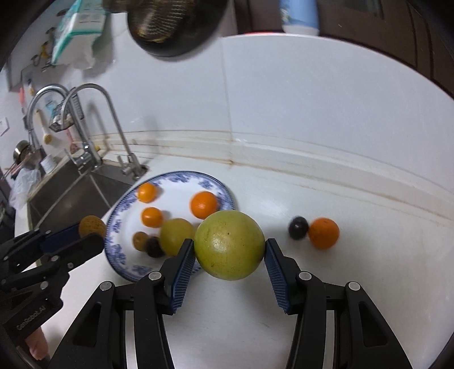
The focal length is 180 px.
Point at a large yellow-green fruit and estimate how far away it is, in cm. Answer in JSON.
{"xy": [229, 248], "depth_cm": 10.0}
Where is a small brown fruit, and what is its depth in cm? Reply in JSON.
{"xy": [139, 240], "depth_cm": 20.6}
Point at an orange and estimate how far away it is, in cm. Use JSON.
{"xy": [323, 232], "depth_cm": 18.3}
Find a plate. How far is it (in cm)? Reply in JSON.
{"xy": [124, 262], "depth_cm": 19.7}
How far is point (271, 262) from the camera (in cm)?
9.7
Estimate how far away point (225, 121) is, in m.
0.314
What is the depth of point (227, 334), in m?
0.139
